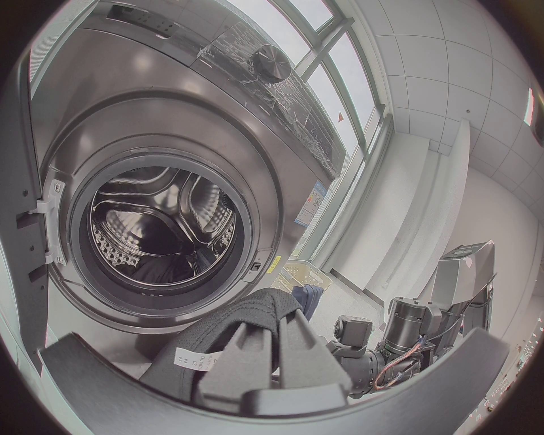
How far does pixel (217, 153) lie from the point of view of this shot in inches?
7.4 in
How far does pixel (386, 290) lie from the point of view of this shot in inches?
70.8 in
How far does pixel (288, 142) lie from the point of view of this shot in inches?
9.1 in
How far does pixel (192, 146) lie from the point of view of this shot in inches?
6.5 in
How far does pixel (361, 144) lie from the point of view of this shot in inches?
72.0 in
